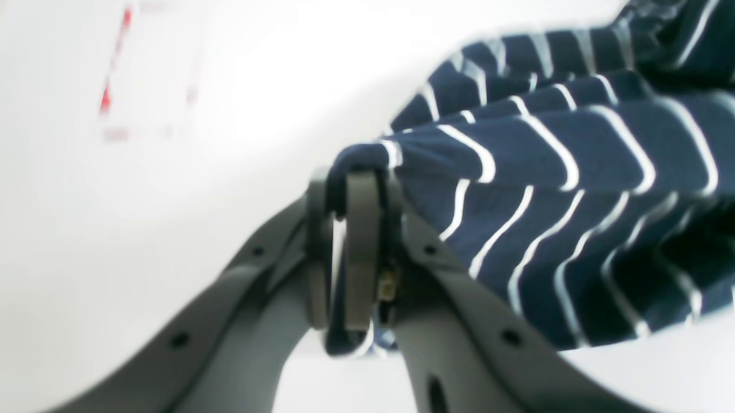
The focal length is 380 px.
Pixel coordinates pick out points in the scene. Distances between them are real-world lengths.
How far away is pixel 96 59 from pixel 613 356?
0.45 metres

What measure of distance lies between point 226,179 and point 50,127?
0.577 feet

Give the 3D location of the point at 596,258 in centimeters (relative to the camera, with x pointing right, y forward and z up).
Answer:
(12.3, 20.9, -2.8)

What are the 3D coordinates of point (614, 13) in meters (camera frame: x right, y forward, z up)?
(0.186, 0.296, 0.146)

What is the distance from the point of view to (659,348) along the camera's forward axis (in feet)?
0.65

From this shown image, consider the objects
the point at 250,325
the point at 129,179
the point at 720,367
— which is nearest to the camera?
the point at 250,325

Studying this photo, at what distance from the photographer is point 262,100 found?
0.30m

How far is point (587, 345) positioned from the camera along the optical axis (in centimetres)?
19.4

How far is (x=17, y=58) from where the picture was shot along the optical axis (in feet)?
1.16

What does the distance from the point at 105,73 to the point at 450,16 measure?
0.997 feet

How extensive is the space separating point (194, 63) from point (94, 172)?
12.2 centimetres

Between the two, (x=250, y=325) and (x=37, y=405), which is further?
(x=37, y=405)

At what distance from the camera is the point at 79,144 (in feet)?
0.97

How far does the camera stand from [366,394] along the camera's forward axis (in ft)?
0.68

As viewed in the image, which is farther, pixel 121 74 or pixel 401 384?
pixel 121 74

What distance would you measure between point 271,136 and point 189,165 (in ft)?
0.21

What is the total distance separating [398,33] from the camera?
31.6 cm

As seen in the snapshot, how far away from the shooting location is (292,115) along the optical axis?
0.29 m

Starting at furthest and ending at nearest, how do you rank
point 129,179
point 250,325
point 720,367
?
1. point 129,179
2. point 720,367
3. point 250,325

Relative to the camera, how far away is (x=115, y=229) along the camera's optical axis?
26.0 centimetres

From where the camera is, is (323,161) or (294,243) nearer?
(294,243)

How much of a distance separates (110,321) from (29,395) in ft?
0.20

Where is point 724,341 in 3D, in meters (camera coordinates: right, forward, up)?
(0.183, 0.199, -0.069)
